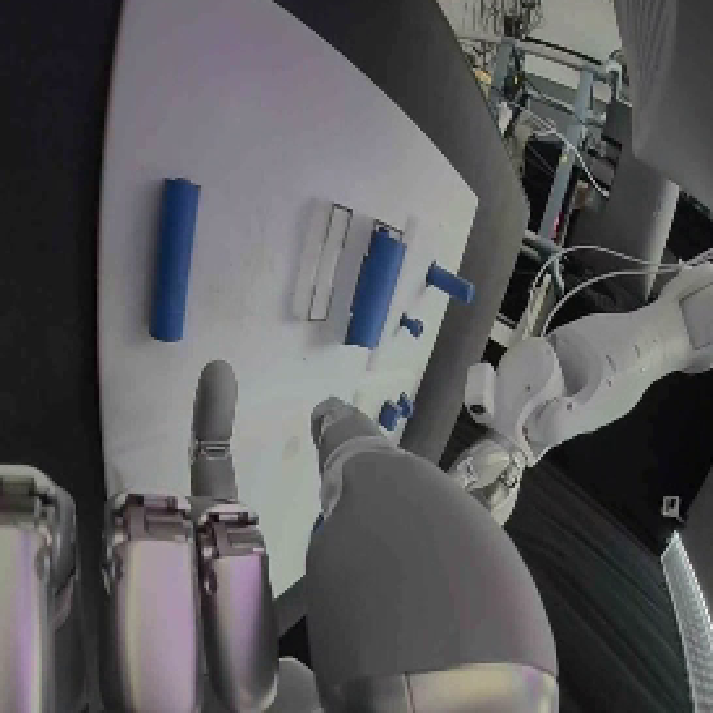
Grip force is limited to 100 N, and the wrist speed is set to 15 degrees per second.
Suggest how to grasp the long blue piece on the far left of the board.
Pinch it gently across its narrow width, near the middle.
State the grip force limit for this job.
100 N
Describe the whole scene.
A robotic hand with grey and metallic fingers reaches over a pale board that holds several blue pieces of different lengths. Outlined rectangular marks are visible on the board. A white robot arm is on the right, with cables and metal framing in the background.
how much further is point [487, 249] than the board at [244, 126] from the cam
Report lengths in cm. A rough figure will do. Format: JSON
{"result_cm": 37}
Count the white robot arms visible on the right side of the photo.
One
